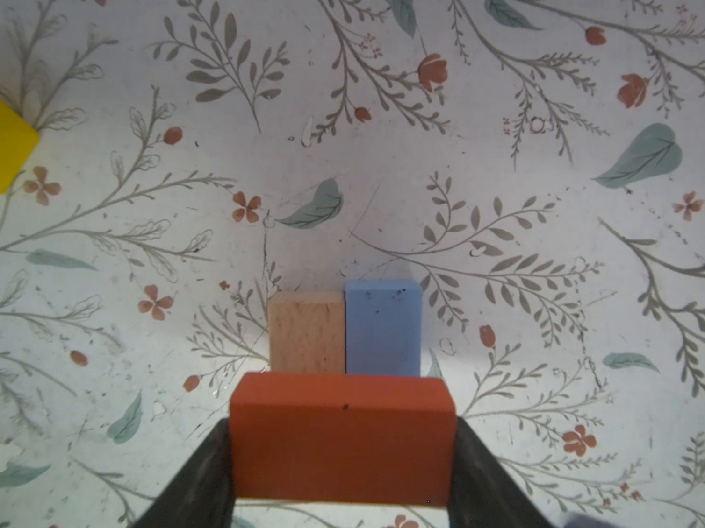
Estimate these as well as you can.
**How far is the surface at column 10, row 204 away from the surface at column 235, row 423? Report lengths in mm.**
132 mm

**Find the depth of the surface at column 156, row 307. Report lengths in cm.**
13.2 cm

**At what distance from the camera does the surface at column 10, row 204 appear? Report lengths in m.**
0.125 m

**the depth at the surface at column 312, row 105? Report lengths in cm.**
12.2 cm

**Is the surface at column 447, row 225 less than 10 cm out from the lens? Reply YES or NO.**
NO

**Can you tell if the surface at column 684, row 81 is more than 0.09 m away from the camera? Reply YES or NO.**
YES

